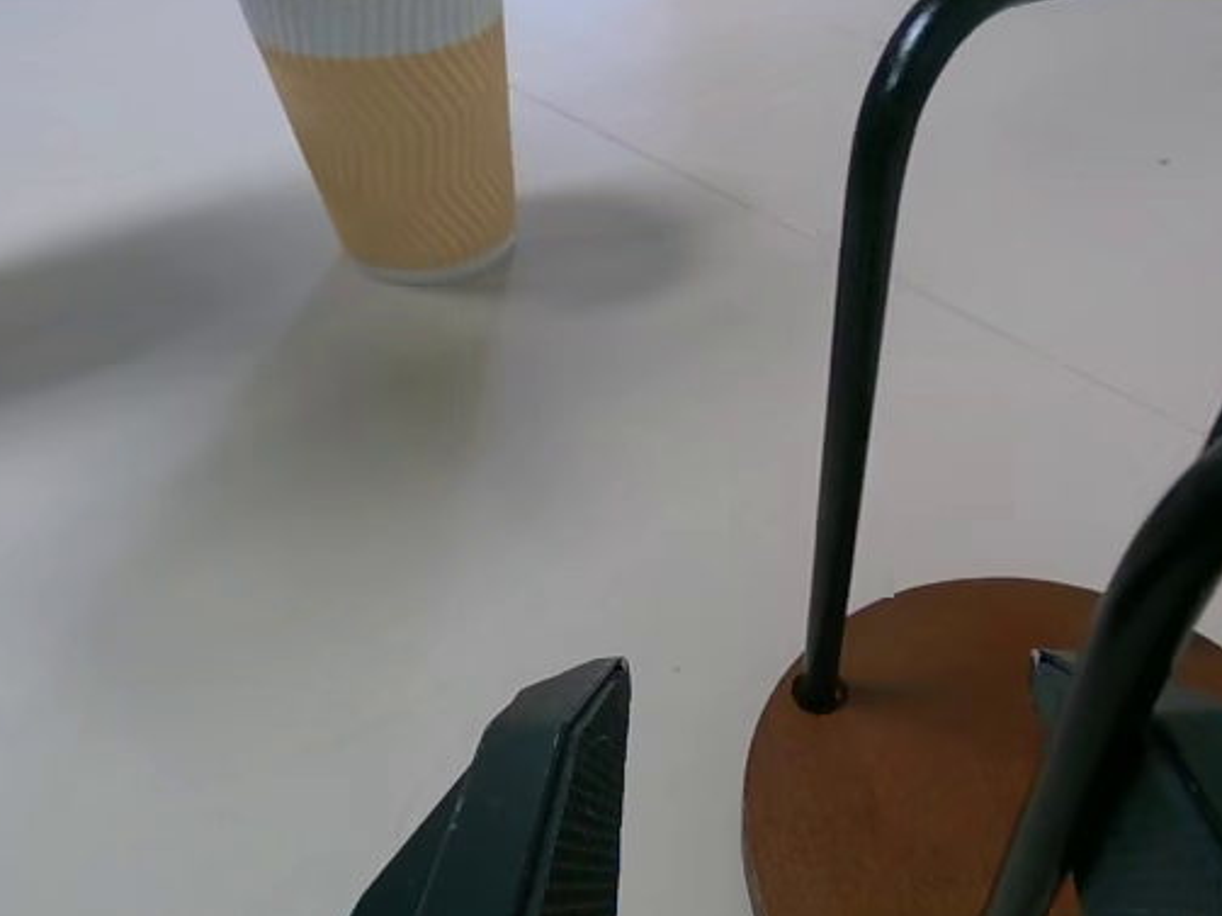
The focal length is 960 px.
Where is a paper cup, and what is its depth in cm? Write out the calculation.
Location: (385, 61)
Edges: (295, 131), (508, 117)
Size in pixels = √((508 − 295)² + (131 − 117)²) = 213 px
Physical size ≈ 6.0 cm
Depth = focal length × physical size ÷ size in pixels = 960 × 6.0 ÷ 213 = 27.0 cm
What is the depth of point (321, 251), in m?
0.312
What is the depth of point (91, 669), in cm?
19.1
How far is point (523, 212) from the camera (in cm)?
33.3
